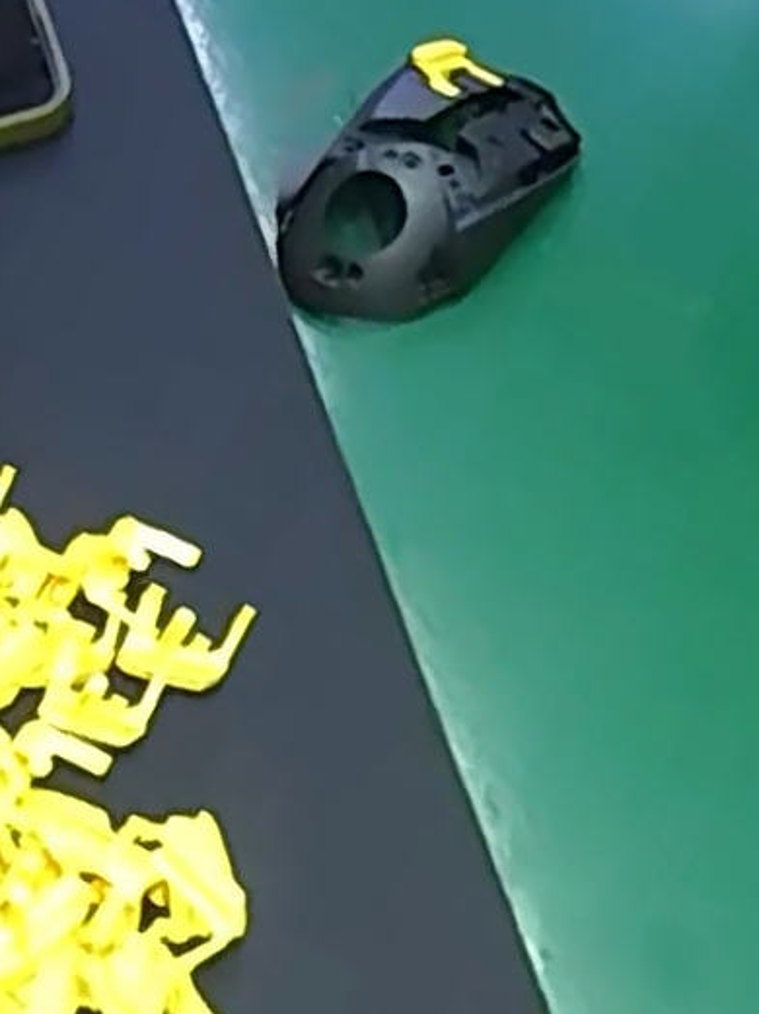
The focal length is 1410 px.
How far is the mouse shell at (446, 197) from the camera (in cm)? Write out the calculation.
Endpoints: (524, 77), (314, 318)
True size ≈ 10.1 cm
Size in pixels = √((524 − 314)² + (318 − 77)²) = 320 px
Distance from the camera = focal length × true size ÷ size in pixels = 1410 × 10.1 ÷ 320 = 44.5 cm
